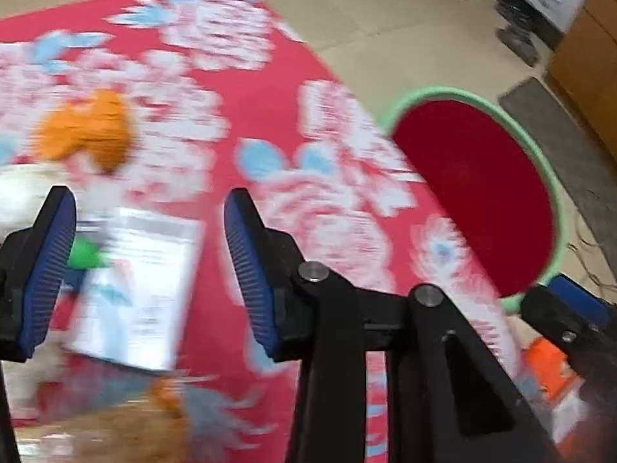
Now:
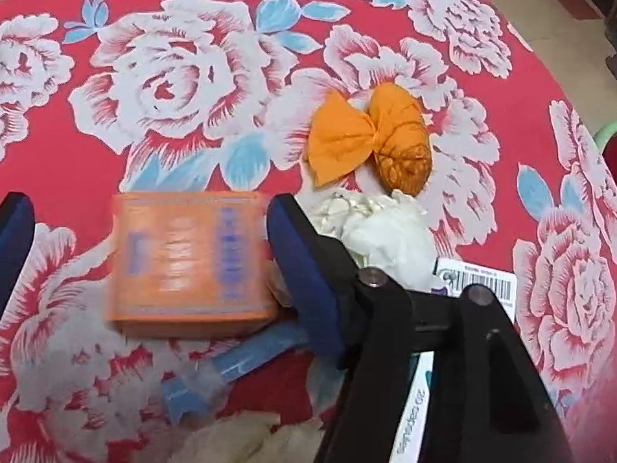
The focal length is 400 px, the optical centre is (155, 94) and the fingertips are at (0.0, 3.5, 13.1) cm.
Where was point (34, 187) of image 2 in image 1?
out of view
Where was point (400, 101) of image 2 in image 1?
[102, 101]
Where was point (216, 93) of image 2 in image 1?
out of view
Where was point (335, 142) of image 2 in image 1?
[52, 134]
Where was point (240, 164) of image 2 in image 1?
out of view
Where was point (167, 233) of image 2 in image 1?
out of view
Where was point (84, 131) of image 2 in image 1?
out of view
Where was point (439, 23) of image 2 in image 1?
[193, 33]
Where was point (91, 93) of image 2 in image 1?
out of view
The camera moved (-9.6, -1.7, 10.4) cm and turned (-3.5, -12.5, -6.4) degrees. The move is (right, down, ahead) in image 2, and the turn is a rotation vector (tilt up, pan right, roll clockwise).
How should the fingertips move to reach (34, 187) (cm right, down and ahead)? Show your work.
Match in image 1: out of view, so can't triangulate
Depth by eye ≈ 18.4 cm
Right of the camera ≈ -5.9 cm
Down from the camera ≈ 4.5 cm
From the fingertips = (right, down, depth) − fingertips = (-5.9, 4.5, 18.4) − (0.0, 3.5, 13.1) = (-5.9, 1.0, 5.3) cm
Is that point where the fingertips would close? no
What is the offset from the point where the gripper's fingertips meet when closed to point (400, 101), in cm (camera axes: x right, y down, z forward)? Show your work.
Match in image 1: (102, 101)
Lens distortion: too large to triangulate
Depth by eye ≈ 17.2 cm
Right of the camera ≈ 12.2 cm
Down from the camera ≈ 0.3 cm
From the fingertips = (right, down, depth) − fingertips = (12.2, 0.3, 17.2) − (0.0, 3.5, 13.1) = (12.2, -3.2, 4.1) cm
Is that point where the fingertips would close? no
